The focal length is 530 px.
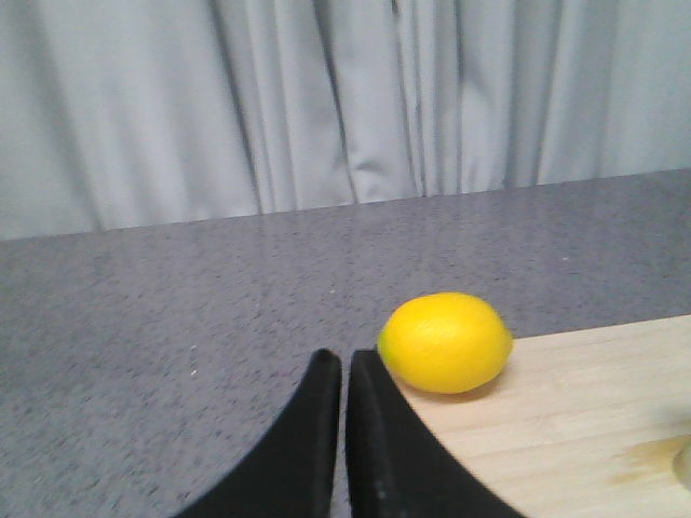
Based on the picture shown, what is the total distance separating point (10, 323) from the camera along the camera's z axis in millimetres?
489

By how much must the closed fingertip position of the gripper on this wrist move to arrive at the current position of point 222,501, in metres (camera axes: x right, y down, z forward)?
(-0.014, -0.002, -0.053)

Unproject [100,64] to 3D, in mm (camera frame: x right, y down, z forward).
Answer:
(-266, -188, 584)

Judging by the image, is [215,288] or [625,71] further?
[625,71]

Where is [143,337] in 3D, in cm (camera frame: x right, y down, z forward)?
(-17.6, 8.6, 46.3)

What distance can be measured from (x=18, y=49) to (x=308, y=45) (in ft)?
0.980

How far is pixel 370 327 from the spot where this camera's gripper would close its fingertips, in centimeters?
35.2

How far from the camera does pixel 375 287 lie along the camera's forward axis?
1.706 feet

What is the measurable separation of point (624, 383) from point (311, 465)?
367 millimetres

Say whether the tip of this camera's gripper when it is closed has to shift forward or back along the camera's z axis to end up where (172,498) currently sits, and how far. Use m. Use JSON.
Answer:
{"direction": "forward", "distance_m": 0.208}

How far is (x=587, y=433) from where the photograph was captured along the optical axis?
335mm

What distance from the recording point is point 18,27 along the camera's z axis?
547 millimetres

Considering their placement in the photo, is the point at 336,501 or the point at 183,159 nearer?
the point at 336,501

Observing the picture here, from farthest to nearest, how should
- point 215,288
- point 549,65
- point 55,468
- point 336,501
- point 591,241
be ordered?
point 549,65
point 591,241
point 215,288
point 55,468
point 336,501

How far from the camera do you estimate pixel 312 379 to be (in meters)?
0.097

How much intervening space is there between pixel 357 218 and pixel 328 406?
0.574 metres

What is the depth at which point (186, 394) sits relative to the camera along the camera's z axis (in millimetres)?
401

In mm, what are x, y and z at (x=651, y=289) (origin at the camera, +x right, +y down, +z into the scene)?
(286, 49, 504)

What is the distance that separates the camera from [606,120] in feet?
2.396

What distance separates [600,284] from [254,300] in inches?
13.07

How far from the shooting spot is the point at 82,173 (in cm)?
63.4

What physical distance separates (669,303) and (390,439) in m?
0.496

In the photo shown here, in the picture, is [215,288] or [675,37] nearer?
[215,288]

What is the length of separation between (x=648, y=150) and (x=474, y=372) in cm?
58.1

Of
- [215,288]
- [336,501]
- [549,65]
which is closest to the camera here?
[336,501]

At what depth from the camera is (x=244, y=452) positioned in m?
0.352

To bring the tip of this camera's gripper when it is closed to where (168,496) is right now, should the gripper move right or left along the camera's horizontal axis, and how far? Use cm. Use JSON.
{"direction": "left", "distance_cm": 10.7}
